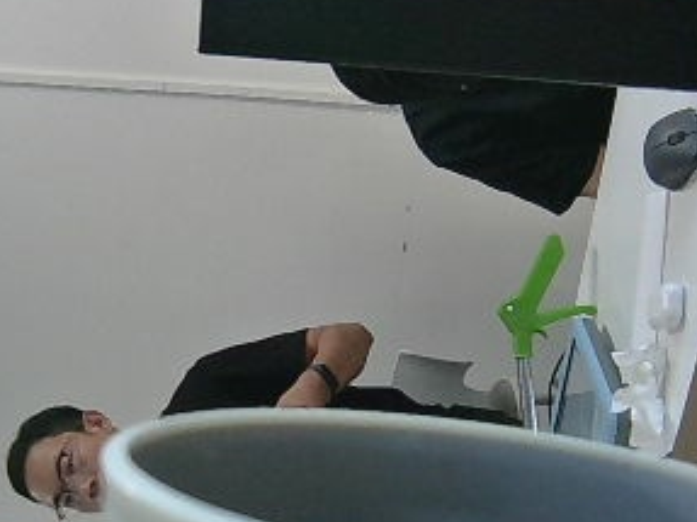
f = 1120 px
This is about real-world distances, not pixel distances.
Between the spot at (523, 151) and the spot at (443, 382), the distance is 0.56m.
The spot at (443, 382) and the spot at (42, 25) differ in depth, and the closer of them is the spot at (443, 382).
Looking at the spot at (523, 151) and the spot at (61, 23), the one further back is the spot at (61, 23).
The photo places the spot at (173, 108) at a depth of 2.70m.
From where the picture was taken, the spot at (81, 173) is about 2.75m away.
